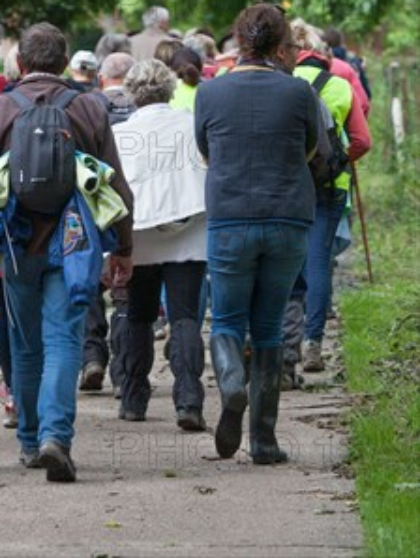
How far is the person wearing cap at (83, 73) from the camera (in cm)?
2540.6
